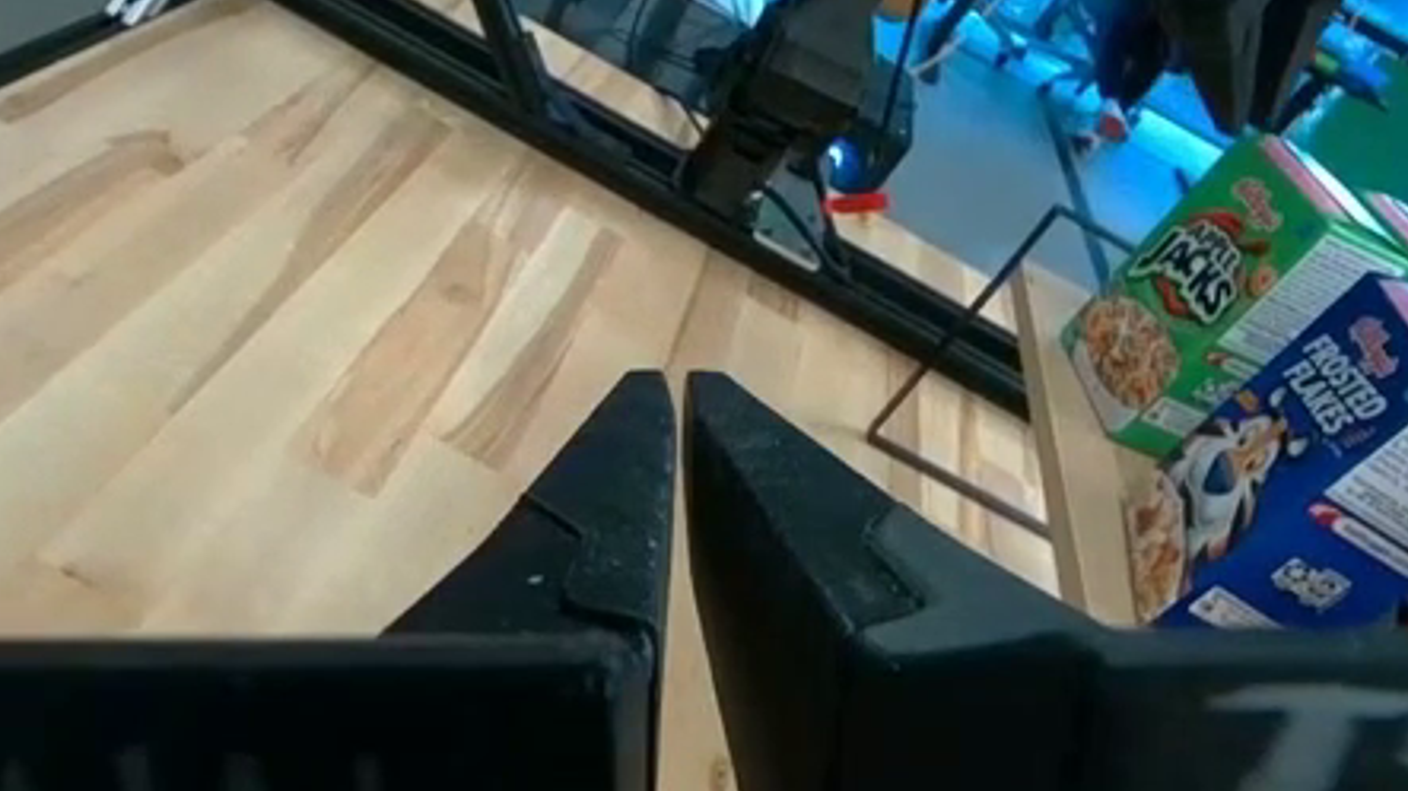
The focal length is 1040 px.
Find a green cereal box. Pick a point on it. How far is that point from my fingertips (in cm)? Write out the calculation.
Where the fingertips would meet: at (701, 430), depth ≈ 10.9 cm
Green cereal box: at (1263, 243), depth ≈ 39.3 cm
Ahead = object depth - fingertip depth = 39.3 - 10.9 = 28.4 cm
Right of the fingertips ≈ 24.4 cm
Down from the fingertips ≈ -2.3 cm
Distance = √(ahead² + right² + down²) = √(28.4² + 24.4² + (-2.3)²) = 37.5 cm
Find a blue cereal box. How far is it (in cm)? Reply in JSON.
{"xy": [1384, 446], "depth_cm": 28.7}
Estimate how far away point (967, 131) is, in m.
3.870
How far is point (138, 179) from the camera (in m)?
0.521
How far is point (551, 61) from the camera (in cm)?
82.2
